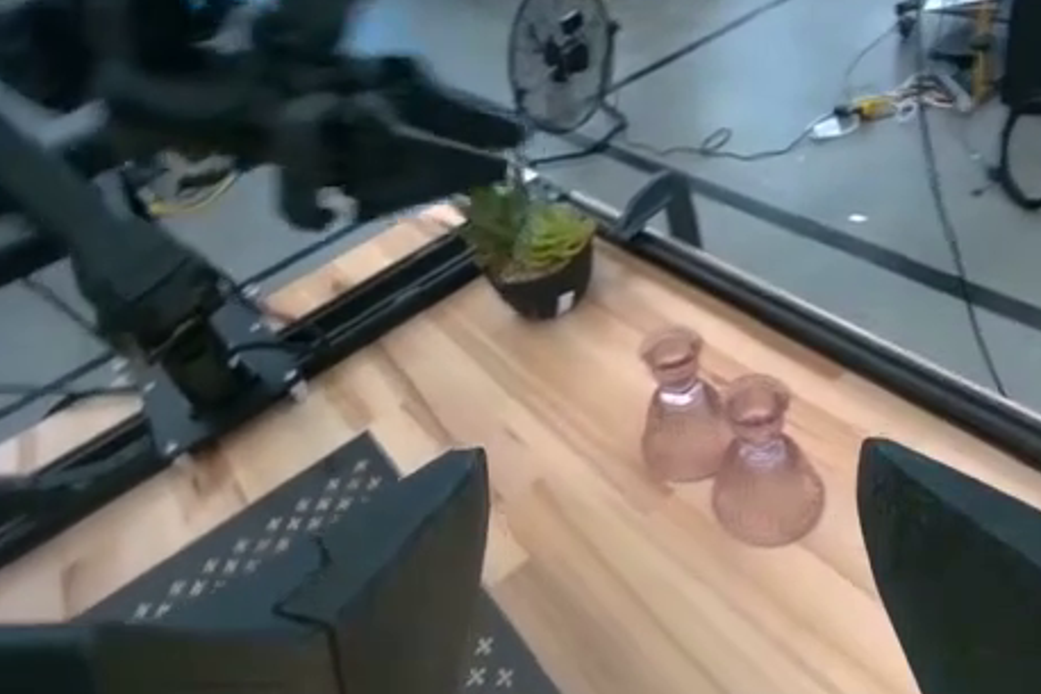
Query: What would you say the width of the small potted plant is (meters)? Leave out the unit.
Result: 0.116
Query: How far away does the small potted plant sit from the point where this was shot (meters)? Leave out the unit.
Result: 0.622
